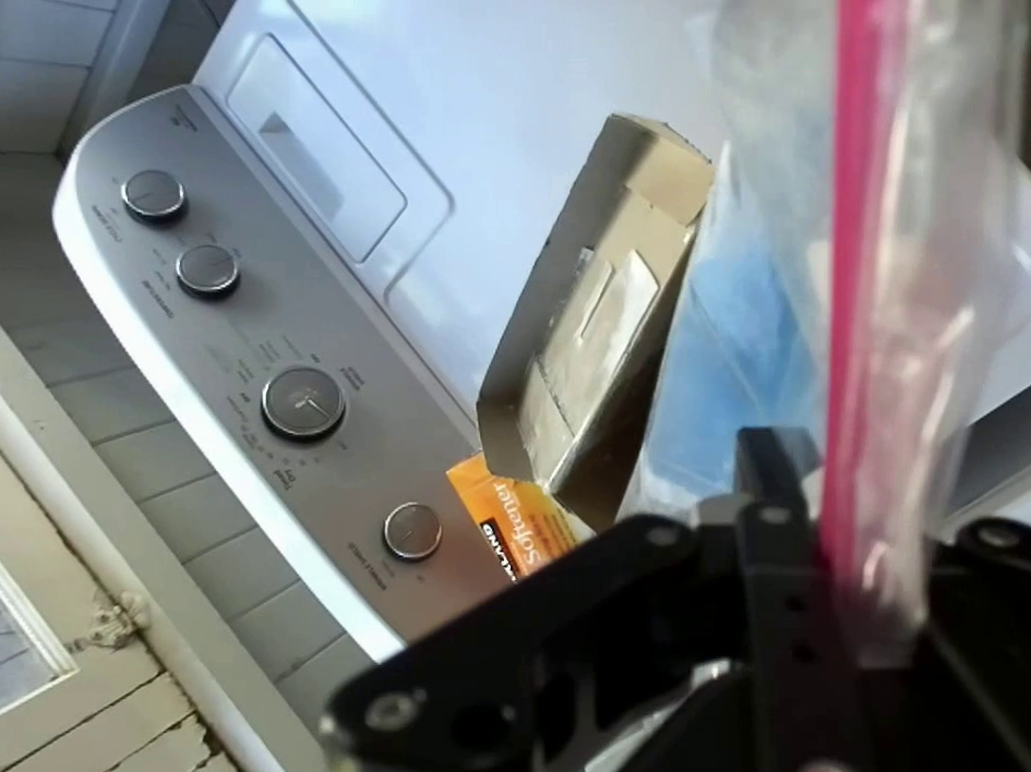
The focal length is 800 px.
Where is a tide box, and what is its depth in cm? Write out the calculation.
Pixel: (571, 372)
Edge pixels: (537, 485), (658, 122)
Size in pixels = √((658 - 537)² + (485 - 122)²) = 383 px
True size ≈ 24.1 cm
Depth = focal length × true size / size in pixels = 800 × 24.1 / 383 = 50.3 cm
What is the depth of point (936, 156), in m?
0.106
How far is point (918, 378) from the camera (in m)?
0.110
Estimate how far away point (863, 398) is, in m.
0.112
